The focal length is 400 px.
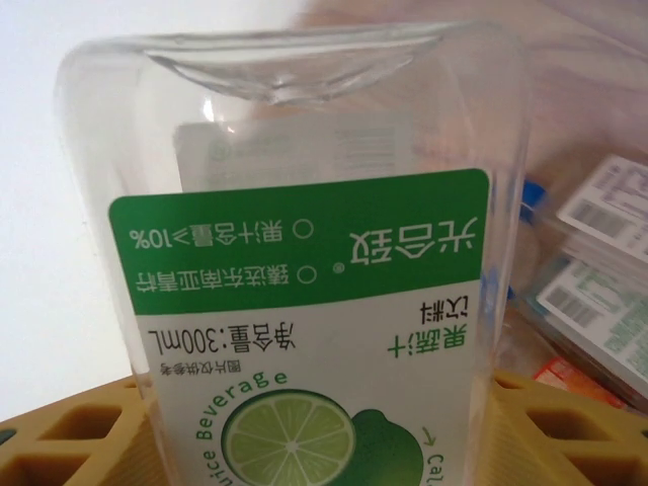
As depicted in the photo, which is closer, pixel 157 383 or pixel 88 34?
pixel 157 383

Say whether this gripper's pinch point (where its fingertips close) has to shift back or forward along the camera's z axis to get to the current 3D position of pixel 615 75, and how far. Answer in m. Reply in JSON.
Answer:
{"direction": "forward", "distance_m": 0.073}

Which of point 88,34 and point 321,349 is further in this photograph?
point 88,34

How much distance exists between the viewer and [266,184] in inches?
2.17

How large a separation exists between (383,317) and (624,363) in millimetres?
236

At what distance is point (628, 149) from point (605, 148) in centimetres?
1.1

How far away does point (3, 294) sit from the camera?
1.194ft

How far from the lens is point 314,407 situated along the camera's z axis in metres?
0.064

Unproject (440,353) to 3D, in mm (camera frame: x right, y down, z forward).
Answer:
(19, 18, 64)

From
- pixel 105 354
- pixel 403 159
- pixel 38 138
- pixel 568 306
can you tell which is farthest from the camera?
pixel 105 354

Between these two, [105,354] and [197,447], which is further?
[105,354]

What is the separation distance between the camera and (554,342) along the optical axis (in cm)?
26.1

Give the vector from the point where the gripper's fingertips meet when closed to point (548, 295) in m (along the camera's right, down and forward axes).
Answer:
(0.142, 0.000, 0.159)

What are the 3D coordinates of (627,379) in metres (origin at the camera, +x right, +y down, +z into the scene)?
(0.173, 0.078, 0.226)

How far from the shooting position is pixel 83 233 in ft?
1.192

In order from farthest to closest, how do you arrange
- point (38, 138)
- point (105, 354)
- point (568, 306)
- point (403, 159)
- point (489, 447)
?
point (105, 354)
point (38, 138)
point (568, 306)
point (489, 447)
point (403, 159)

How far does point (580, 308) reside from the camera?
240mm

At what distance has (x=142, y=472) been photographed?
0.233 feet

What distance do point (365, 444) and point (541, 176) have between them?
0.250 m

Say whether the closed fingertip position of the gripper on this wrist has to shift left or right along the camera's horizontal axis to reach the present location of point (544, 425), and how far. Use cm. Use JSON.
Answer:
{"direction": "right", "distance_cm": 3.5}

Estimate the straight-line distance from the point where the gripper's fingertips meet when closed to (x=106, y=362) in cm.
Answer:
48.0

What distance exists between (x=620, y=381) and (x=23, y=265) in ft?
1.526

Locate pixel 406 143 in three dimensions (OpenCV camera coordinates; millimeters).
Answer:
(11, -14, 56)

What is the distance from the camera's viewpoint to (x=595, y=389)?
237 mm

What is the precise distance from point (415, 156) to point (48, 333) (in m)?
0.480

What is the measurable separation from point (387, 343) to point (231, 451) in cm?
3.1

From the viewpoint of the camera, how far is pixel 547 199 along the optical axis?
0.249 metres
